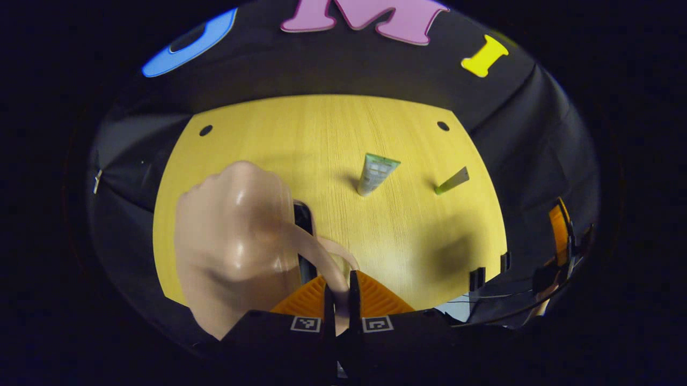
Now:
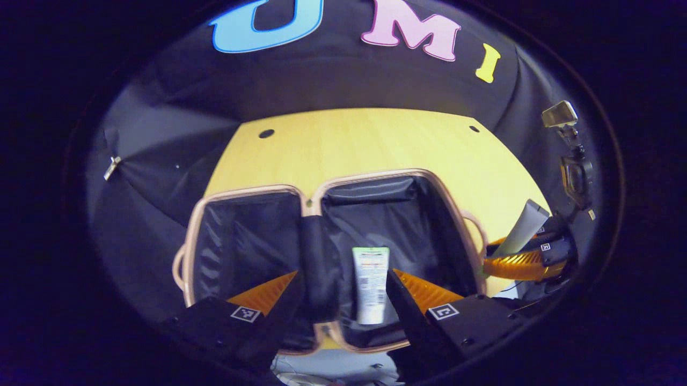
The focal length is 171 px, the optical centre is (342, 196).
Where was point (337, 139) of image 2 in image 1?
[259, 136]
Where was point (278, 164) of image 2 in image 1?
[206, 165]
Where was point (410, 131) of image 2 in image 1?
[344, 125]
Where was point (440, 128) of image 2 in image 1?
[390, 121]
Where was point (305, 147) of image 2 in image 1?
[229, 146]
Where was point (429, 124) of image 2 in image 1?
[377, 115]
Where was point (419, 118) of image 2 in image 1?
[367, 107]
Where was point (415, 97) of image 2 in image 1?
[365, 83]
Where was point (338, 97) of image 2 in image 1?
[273, 86]
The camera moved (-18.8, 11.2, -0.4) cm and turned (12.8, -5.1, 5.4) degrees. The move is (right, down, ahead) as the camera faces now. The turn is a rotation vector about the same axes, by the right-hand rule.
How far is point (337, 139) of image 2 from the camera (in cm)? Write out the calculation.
Same point in image 1: (259, 136)
Lens distortion: too large to triangulate
Depth ≈ 45.7 cm
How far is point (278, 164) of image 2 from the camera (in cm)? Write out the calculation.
Same point in image 1: (206, 165)
Lens distortion: too large to triangulate
Depth ≈ 40.4 cm
